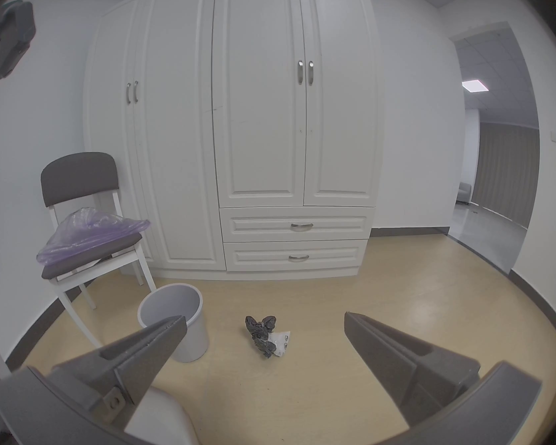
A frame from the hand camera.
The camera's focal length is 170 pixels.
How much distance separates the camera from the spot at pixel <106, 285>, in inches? I'd estimate 29.6 in.
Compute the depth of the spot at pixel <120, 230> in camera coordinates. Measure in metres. It's roughly 0.482 m from the lens.
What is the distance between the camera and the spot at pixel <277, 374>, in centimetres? About 47.5 cm from the camera.
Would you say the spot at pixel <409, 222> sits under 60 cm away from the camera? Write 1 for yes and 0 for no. 0
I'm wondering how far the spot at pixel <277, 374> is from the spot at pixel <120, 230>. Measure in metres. Close to 0.774 m.
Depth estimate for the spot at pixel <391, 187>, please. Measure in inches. Roughly 55.9 in.
